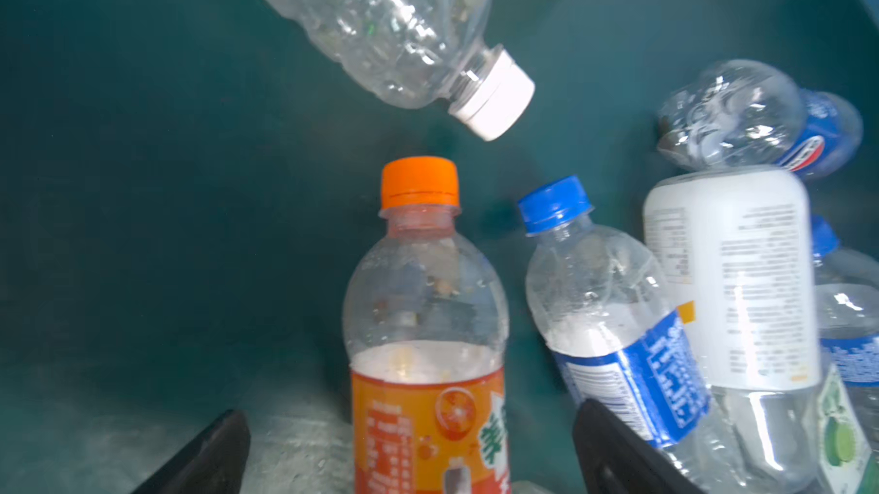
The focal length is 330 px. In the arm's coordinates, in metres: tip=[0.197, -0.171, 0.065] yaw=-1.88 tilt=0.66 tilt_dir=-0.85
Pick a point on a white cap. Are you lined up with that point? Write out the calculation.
White cap: at (497, 102)
Where the gripper would land if lowered straight down: (405, 410)
Offset right in the image ~ 0.045 m
Offset up in the image ~ 0.099 m
Image right, in the arm's axes = (cos(yaw), sin(yaw)) = (cos(-1.88), sin(-1.88)) = (-0.304, -0.953)
Image up, in the arm's axes = (-sin(yaw), cos(yaw)) = (0.953, -0.304)
Move = offset right * image right + offset up * image up = 0.045 * (-0.304, -0.953) + 0.099 * (0.953, -0.304) = (0.081, -0.073) m
Goal = tip + move = (0.197, -0.171) + (0.081, -0.073) = (0.278, -0.244) m
Length of the move = sqrt(0.081**2 + (-0.073)**2) = 0.109 m
Lined up (within 0.02 m)? 0.109 >= 0.02, so no
